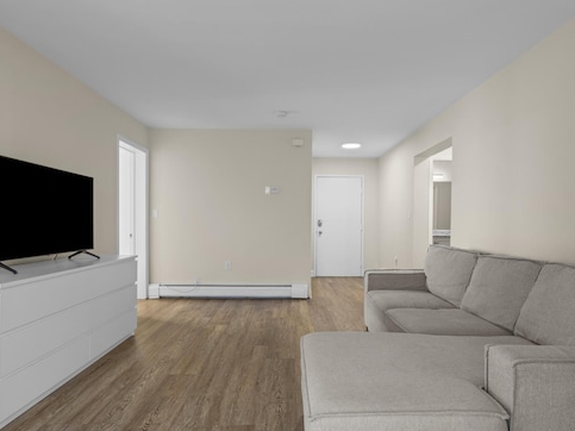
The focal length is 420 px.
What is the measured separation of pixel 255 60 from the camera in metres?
3.39

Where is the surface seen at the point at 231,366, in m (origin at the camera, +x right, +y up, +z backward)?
(-0.42, -1.13, -3.13)

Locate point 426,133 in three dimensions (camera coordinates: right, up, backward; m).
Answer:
(1.78, 1.03, -5.34)

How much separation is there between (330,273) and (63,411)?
6364 mm

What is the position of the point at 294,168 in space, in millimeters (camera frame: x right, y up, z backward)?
(105, 655, -5926)

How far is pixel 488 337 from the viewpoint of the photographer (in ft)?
7.16

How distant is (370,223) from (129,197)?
4.66 metres

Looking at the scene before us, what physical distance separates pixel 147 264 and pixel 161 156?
1521mm

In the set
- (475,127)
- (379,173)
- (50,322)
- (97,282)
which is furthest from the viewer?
(379,173)

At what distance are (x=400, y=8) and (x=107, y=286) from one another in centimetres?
288

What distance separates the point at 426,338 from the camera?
212 centimetres

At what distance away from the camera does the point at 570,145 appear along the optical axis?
259cm

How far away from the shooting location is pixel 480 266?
9.86ft

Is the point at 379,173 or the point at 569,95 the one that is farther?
the point at 379,173

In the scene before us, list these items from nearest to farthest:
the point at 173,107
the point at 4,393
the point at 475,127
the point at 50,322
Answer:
the point at 4,393 → the point at 50,322 → the point at 475,127 → the point at 173,107

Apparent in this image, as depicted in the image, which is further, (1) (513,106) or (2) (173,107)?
(2) (173,107)

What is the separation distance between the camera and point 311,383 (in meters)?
1.56

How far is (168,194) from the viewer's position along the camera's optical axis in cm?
596

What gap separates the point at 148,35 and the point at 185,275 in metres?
3.65

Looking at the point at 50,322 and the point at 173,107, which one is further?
the point at 173,107

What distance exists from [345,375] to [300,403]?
1.02 m

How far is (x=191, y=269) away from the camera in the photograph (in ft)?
19.5

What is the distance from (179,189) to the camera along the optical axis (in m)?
5.95
